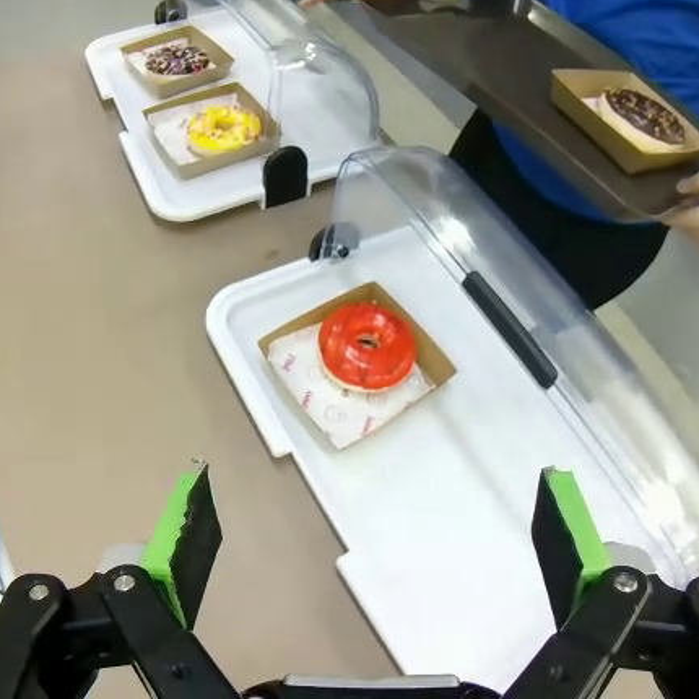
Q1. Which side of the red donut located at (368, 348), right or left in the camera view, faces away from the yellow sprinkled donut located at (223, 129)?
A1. right

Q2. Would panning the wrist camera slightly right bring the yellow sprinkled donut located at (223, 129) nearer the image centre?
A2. no

